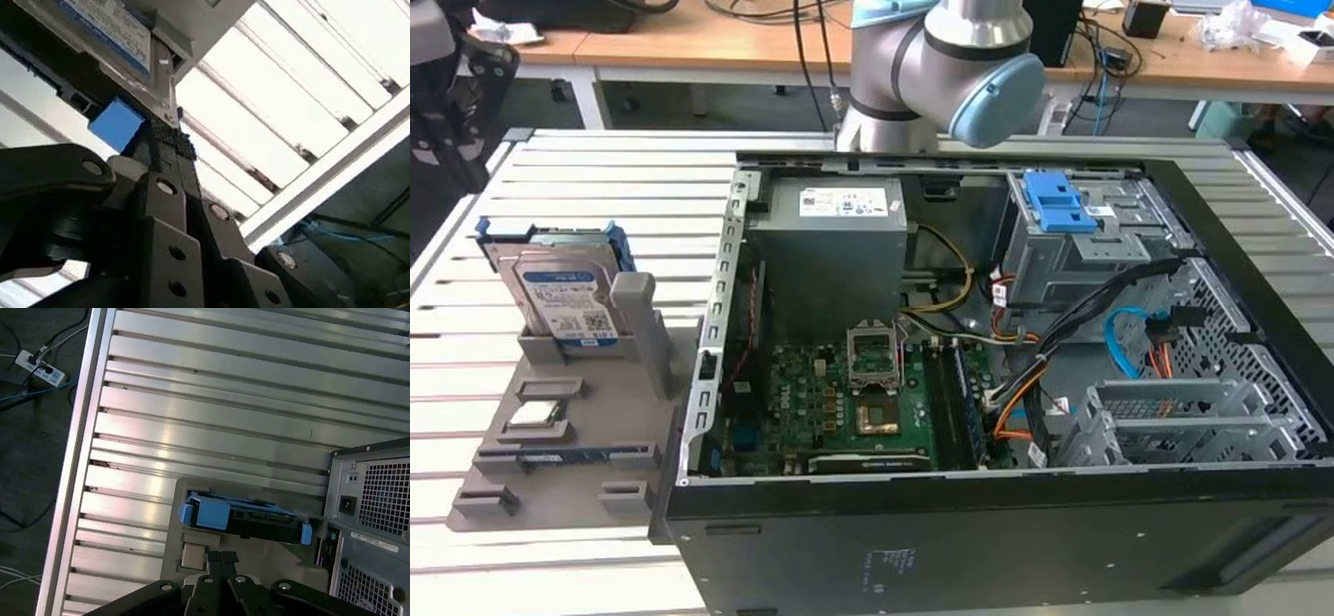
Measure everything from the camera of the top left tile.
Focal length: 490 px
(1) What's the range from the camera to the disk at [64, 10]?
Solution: 0.219 metres
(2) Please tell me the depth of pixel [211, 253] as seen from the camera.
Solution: 0.112 metres
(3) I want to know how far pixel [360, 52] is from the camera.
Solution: 0.380 metres
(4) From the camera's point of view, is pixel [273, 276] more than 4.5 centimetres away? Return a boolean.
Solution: True
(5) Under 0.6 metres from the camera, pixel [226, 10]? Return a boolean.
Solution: True
